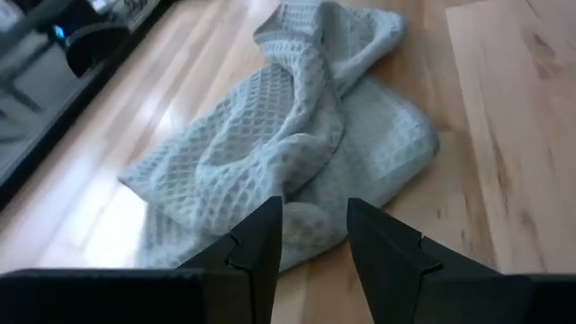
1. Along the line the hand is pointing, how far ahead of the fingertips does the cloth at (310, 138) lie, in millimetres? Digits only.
85
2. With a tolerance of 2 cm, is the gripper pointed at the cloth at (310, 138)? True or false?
True.
